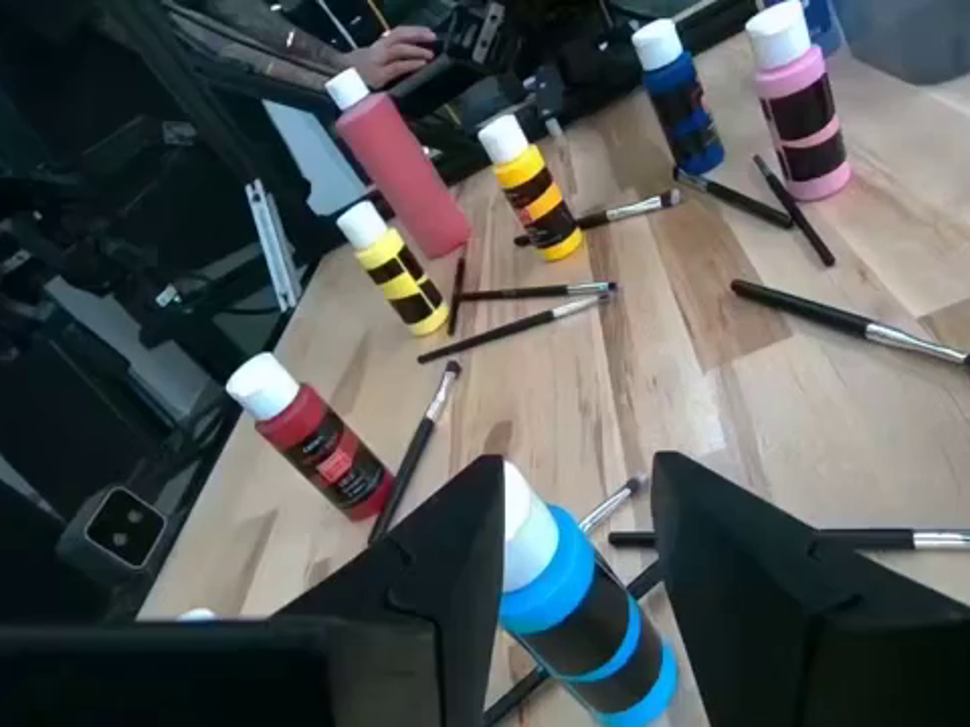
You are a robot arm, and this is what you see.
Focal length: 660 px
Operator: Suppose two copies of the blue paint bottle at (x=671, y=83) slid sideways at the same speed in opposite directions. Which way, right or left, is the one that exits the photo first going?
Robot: right
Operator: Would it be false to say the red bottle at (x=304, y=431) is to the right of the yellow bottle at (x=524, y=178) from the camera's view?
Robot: yes
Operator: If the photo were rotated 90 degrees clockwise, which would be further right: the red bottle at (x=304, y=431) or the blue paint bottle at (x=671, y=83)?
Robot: the blue paint bottle
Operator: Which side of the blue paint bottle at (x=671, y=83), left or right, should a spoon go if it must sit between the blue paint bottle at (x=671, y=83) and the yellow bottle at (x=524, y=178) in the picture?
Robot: left
